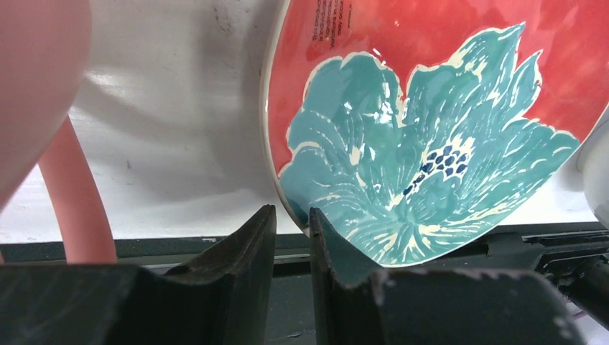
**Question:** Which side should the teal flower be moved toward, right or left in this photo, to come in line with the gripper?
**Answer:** left

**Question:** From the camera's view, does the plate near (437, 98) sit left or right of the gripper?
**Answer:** right

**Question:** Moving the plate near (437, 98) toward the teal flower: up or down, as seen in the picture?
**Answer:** down

